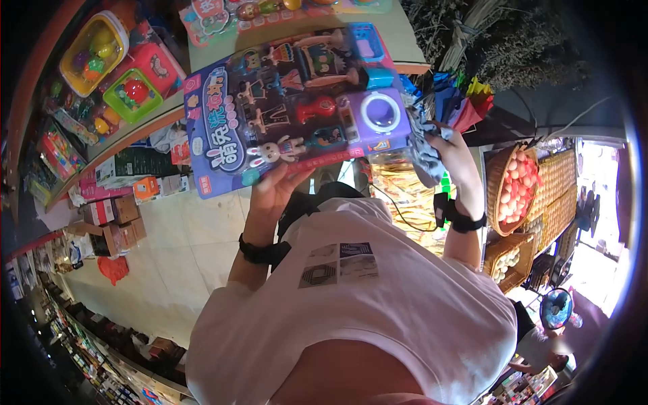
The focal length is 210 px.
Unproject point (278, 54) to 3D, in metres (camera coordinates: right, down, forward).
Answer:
(-0.070, -0.261, 0.319)

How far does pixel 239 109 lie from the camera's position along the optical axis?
0.33 metres

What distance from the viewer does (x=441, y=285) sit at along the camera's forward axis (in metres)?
0.19

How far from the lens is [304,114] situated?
328 millimetres

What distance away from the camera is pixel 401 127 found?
0.33 metres

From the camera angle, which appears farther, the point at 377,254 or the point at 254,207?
the point at 254,207

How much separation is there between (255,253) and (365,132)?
28.1cm

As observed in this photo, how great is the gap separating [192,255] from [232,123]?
63.88 inches

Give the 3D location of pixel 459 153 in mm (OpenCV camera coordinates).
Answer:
(220, -64, 259)

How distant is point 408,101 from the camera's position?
339mm

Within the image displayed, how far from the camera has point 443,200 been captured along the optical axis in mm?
340

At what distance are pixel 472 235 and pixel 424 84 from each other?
2.295 feet

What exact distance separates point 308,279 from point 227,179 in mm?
225

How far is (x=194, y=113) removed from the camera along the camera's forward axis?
1.109 ft

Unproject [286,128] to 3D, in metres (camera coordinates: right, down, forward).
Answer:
(-0.049, -0.113, 0.340)

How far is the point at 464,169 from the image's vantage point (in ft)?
0.84

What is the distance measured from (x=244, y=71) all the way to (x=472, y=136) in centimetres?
124.2

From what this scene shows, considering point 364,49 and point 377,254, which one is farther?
point 364,49

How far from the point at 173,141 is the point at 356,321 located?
1043 mm

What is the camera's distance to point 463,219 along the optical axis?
0.30 m
